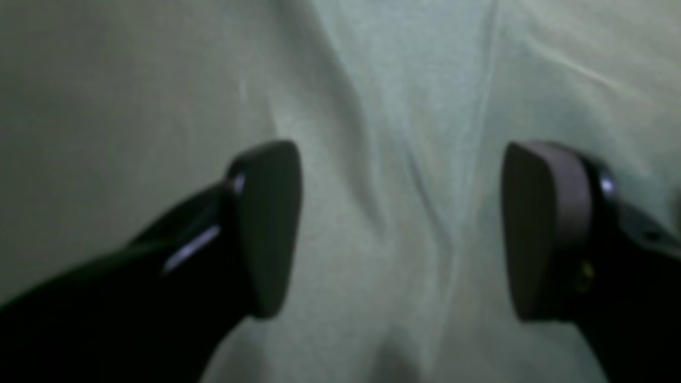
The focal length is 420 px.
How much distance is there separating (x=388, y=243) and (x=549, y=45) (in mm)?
136

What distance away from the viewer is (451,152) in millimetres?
201

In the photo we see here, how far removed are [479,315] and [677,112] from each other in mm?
155

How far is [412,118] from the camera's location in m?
0.205

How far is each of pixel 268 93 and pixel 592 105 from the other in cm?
16.5

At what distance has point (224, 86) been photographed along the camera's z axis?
0.683ft

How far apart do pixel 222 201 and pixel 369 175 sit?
12.0 centimetres

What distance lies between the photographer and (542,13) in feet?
0.703

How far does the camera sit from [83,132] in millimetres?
204

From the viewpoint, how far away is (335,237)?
19.5cm

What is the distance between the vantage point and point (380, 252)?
0.193 metres

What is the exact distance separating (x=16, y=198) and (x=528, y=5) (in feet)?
0.843

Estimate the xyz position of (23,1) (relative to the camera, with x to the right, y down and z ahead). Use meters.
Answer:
(-0.142, -0.086, 0.215)

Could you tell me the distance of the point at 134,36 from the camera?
21.2cm

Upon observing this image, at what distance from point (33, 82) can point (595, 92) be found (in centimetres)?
26.8

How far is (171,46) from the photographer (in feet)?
0.695

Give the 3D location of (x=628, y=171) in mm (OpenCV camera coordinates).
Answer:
(147, -10, 197)

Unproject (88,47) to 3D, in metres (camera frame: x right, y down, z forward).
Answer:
(-0.112, -0.065, 0.211)
